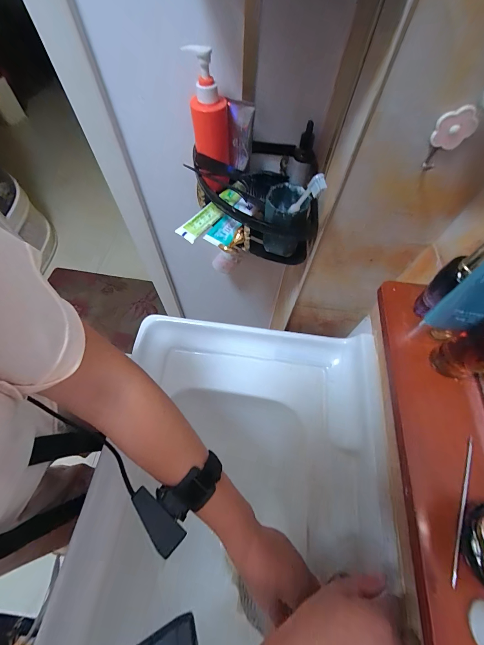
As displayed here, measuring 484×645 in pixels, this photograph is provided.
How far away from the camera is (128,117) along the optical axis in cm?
59.2

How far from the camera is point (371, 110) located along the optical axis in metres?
0.248

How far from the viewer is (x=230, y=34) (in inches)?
13.41

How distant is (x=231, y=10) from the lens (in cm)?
30.9

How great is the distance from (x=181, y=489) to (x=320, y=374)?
1.156 feet

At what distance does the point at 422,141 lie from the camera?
0.254 m

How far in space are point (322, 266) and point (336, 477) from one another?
1.230ft

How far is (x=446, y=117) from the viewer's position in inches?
9.16

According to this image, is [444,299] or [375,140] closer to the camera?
[444,299]

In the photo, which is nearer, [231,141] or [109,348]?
[109,348]

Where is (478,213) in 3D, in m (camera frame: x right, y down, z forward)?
(0.289, -0.133, 0.312)

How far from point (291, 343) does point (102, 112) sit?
54.3 cm

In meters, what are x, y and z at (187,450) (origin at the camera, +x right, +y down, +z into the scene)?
(-0.060, 0.141, 0.299)

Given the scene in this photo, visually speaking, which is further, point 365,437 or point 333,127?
point 365,437

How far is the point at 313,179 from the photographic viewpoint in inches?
11.01

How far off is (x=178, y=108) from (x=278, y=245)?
0.333 meters

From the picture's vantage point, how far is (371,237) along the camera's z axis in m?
0.379

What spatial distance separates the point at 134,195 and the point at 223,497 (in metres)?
0.600

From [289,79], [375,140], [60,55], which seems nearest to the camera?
[375,140]

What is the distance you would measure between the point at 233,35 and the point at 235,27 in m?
0.013

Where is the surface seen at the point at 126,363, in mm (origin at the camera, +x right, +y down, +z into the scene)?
(-125, 45, 292)

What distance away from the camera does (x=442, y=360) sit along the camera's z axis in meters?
0.265

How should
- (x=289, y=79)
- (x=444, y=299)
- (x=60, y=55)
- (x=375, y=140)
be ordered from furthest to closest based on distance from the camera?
(x=60, y=55), (x=289, y=79), (x=375, y=140), (x=444, y=299)
